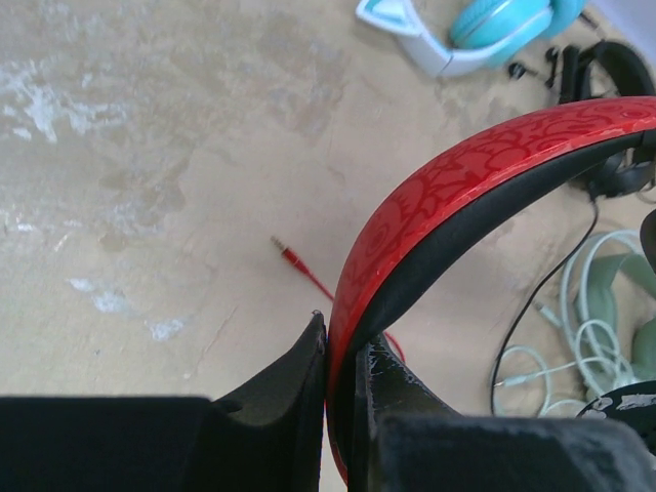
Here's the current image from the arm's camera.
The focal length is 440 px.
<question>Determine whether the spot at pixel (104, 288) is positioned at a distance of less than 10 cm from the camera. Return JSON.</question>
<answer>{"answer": false}</answer>
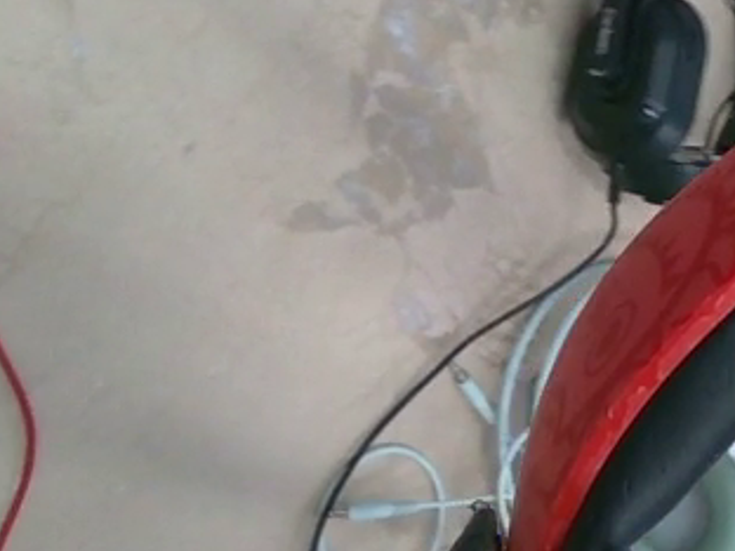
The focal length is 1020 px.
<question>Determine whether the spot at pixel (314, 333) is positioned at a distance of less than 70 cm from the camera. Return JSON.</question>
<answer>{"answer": true}</answer>
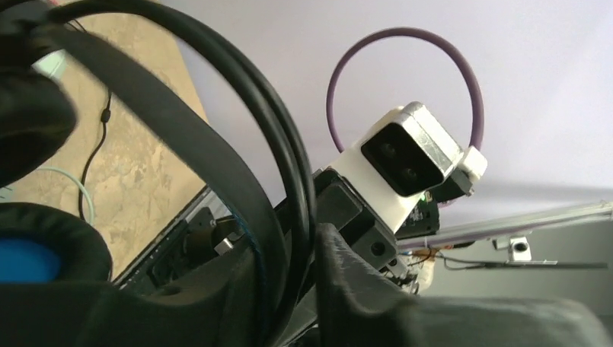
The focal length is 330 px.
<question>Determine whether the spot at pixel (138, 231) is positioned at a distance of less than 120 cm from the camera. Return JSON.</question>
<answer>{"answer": true}</answer>
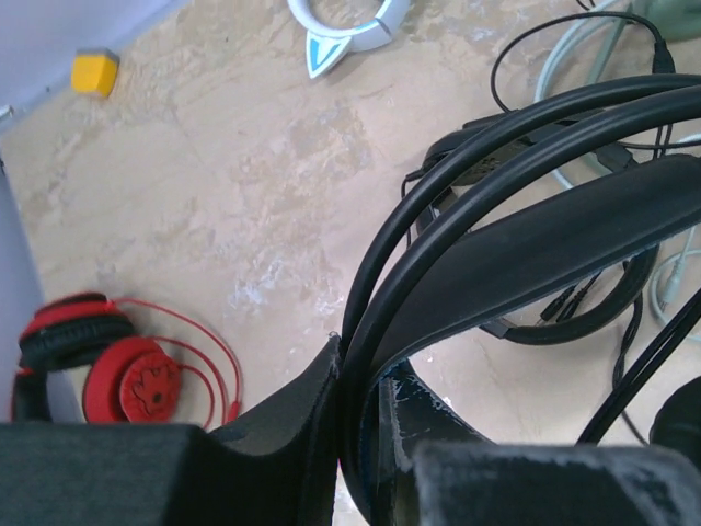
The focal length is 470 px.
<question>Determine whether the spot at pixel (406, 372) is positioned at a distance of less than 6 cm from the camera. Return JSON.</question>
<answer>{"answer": false}</answer>
